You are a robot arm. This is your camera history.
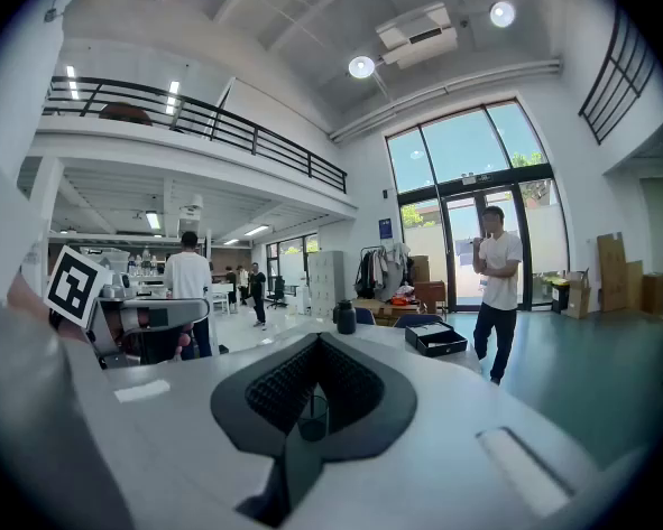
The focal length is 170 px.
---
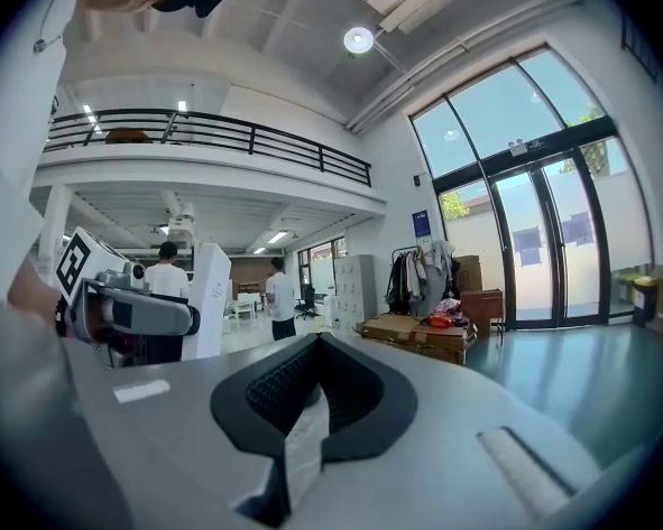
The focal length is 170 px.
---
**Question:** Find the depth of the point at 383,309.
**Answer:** Roughly 3.48 meters.

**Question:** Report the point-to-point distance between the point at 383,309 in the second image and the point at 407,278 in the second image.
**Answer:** Roughly 1.26 meters.

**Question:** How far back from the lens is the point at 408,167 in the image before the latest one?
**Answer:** Roughly 3.37 meters.

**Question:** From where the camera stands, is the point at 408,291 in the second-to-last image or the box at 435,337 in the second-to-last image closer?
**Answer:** The box at 435,337 in the second-to-last image.

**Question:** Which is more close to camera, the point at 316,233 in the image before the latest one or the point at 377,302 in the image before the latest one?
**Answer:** The point at 377,302 in the image before the latest one.

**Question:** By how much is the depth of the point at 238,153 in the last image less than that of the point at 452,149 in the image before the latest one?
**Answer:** 1.01 meters.

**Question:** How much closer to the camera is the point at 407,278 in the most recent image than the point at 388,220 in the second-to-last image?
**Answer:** 1.08 meters.

